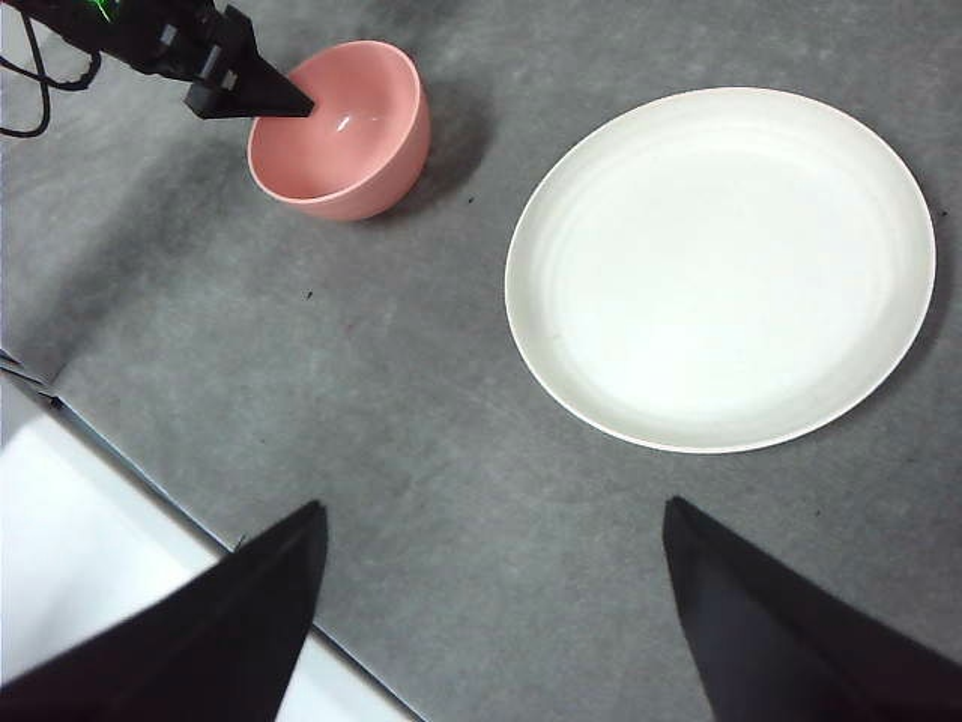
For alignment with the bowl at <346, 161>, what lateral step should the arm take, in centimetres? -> left 10.1 cm
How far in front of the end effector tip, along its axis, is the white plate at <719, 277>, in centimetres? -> approx. 23.8 cm
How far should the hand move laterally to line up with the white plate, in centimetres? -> right 11.6 cm
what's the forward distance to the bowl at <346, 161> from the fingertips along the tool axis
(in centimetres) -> approx. 38.3 cm
